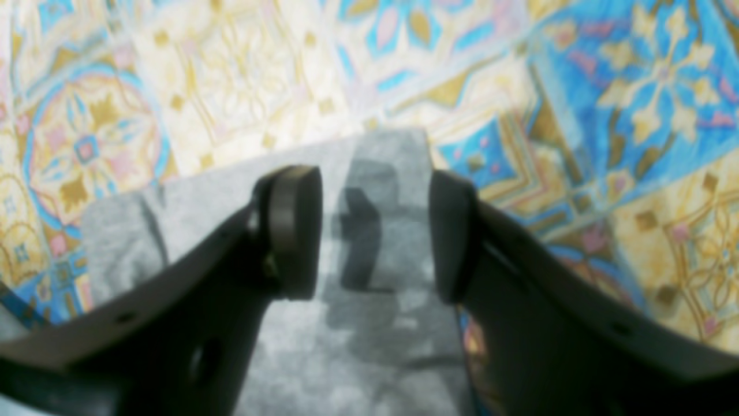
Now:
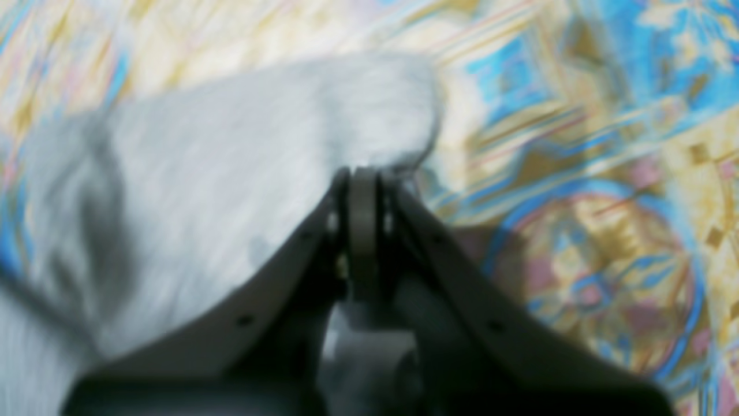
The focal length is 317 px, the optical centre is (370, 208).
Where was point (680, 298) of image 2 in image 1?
hidden
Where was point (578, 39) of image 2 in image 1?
[543, 121]
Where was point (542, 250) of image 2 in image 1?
hidden
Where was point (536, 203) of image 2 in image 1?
hidden
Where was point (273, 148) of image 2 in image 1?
hidden
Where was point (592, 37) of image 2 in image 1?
[552, 119]
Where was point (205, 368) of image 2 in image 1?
on the gripper
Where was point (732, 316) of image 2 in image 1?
hidden
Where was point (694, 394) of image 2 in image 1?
out of view
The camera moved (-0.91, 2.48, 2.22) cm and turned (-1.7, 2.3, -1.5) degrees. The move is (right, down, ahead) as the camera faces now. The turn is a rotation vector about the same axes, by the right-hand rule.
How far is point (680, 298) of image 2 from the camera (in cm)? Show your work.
In image 1: hidden, so can't triangulate
Depth: about 12.5 cm
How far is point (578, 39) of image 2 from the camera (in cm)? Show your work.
In image 1: (543, 121)
Lens distortion: small
With the camera's turn undone = (543, 121) rotated by (1.7, -2.3, 1.5) degrees = (530, 117)
Parallax in y = 117 - 39 = 78 px
Pixels from centre = 117 - 208 = -91 px
Depth = (focal length * move down - pixels from centre * move ahead) / parallax = (317 * 2.48 - (-91) * 2.22) / 78 = (786.16 - (-202.02)) / 78 = 988.18 / 78 = 12.7 cm
